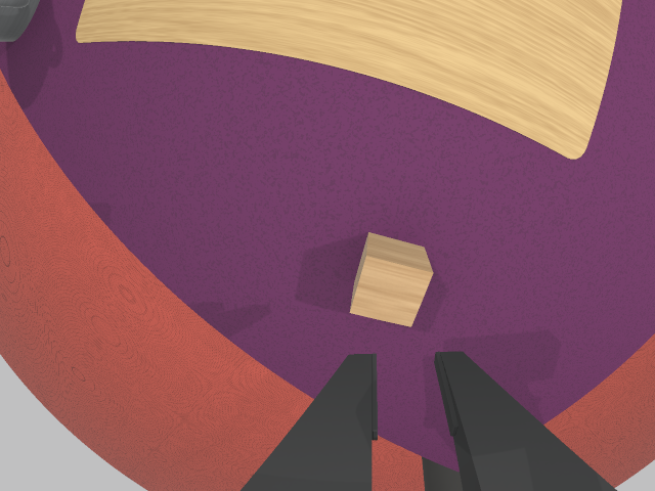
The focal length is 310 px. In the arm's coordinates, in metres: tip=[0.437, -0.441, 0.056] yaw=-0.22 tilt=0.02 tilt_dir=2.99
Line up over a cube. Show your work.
Cube: at (391, 280)
Where the gripper would land: (398, 288)
Error right in the picture: about -0.003 m
Error up in the picture: about 0.003 m
Picture right, in the arm's axes = (cos(yaw), sin(yaw)) = (cos(-0.22), sin(-0.22)) = (0.976, -0.218)
Picture up, in the arm's axes = (-sin(yaw), cos(yaw)) = (0.218, 0.976)
Move = error right * picture right + error up * picture up = -0.003 * (0.976, -0.218) + 0.003 * (0.218, 0.976) = (-0.002, 0.004) m
New position = tip + move = (0.437, -0.441) + (-0.002, 0.004) = (0.435, -0.437) m
Distance to move = sqrt((-0.002)^2 + 0.004^2) = 0.004 m
Lined up already (within 0.02 m)? 0.004 < 0.02, so yes
